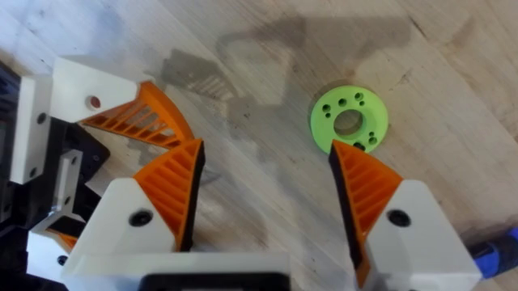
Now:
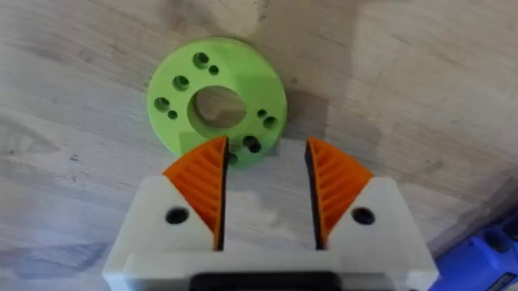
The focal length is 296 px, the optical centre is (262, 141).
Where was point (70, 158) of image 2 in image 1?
[245, 115]
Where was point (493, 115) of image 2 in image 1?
[477, 185]
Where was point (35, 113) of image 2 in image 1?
[246, 84]
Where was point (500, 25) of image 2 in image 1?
[496, 139]
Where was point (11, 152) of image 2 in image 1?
[215, 98]
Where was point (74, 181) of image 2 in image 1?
[237, 129]
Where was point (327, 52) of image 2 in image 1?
[412, 118]
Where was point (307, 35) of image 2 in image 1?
[407, 106]
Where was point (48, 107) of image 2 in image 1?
[255, 84]
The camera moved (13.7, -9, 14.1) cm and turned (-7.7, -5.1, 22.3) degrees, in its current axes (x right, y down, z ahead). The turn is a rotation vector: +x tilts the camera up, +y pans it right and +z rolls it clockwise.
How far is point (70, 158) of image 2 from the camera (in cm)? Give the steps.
Same point in image 1: (245, 115)
Lens distortion: small
With the camera's turn undone = (245, 115) rotated by (7.7, 5.1, -22.3) degrees = (254, 79)
Disparity in x = 254 - 70 = 184 px
Pixels from centre = 254 - 262 = -8 px
Depth = (focal length · move right - pixels from centre · move ahead) / disparity = (296 · 13.7 - (-8) · 14.1) / 184 = (4055.2 - (-112.8)) / 184 = 4168 / 184 = 22.7 cm
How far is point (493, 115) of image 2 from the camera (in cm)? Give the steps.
Same point in image 1: (477, 185)
Lens distortion: small
With the camera's turn undone = (477, 185) rotated by (7.7, 5.1, -22.3) degrees = (514, 51)
Disparity in y = 51 - 115 = -64 px
Pixels from centre = 51 - 141 = -90 px
Depth = (focal length · move down - pixels from centre · move ahead) / disparity = (296 · (-9) - (-90) · 14.1) / (-64) = (-2664 - (-1269)) / (-64) = -1395 / (-64) = 21.8 cm
